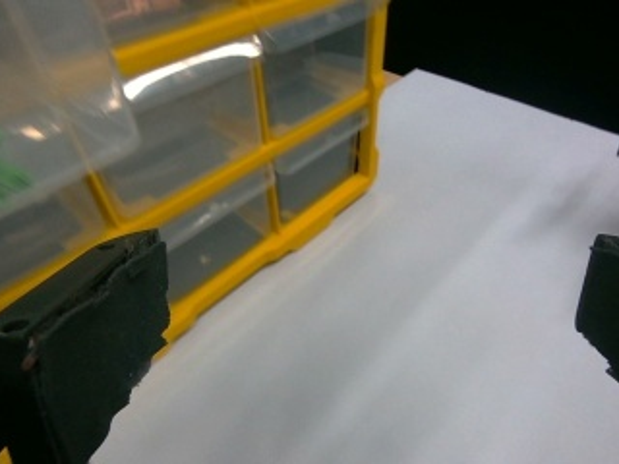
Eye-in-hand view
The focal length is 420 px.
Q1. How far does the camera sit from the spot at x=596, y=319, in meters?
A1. 0.081 meters.

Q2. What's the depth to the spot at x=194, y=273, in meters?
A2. 0.328 meters.

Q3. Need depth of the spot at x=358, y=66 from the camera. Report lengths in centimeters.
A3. 35.1 centimeters.

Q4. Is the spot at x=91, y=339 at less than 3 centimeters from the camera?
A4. No.

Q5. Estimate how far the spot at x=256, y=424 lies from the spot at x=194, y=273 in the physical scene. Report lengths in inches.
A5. 4.7 inches.

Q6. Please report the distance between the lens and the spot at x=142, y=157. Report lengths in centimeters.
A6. 24.7 centimeters.

